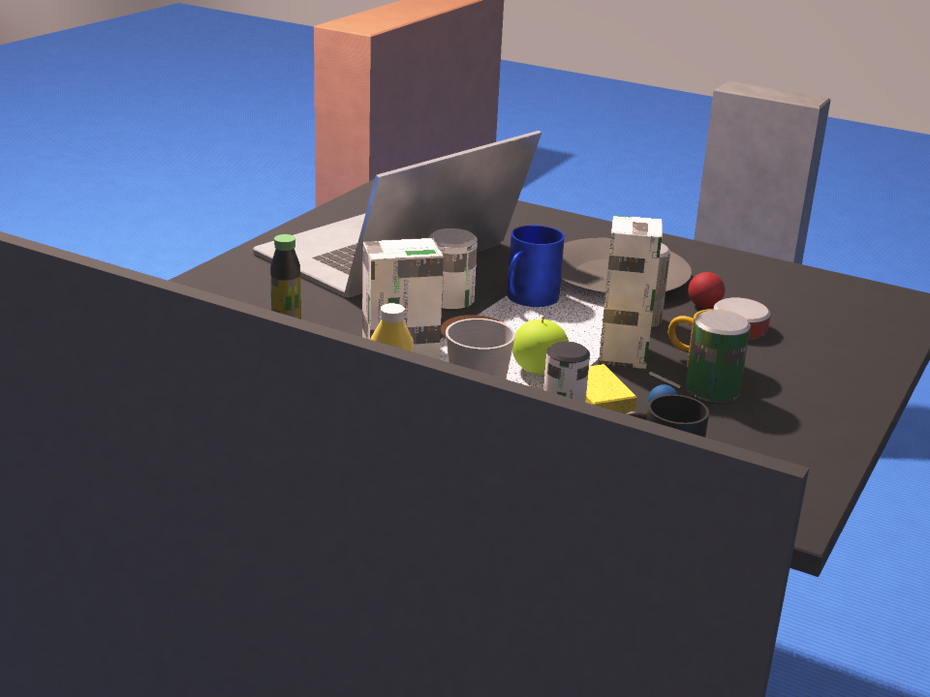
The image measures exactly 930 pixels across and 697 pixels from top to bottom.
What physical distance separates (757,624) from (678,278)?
3.195ft

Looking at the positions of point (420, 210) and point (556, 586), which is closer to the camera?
point (556, 586)

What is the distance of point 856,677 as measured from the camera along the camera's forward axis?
8.020 feet

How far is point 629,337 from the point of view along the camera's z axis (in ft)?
5.88

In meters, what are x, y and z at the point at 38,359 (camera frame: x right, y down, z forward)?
(-0.515, 0.013, 1.538)

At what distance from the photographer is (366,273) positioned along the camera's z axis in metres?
1.76

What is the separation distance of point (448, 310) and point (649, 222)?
0.36m

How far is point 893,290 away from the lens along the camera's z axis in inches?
82.92

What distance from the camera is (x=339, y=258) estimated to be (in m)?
2.09

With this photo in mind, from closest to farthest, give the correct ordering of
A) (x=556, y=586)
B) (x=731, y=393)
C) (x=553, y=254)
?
(x=556, y=586)
(x=731, y=393)
(x=553, y=254)

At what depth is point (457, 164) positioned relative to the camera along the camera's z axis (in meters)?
1.96

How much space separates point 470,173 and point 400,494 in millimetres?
799

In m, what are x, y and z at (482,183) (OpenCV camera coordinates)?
(0.029, -0.265, 2.046)

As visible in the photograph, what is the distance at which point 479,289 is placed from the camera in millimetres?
2035

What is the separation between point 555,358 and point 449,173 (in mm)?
526

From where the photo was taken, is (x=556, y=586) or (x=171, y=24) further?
(x=171, y=24)

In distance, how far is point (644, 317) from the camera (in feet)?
5.82

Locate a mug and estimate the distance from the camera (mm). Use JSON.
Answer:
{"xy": [535, 265], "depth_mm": 1953}

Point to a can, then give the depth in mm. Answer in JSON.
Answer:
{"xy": [457, 267], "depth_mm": 1924}
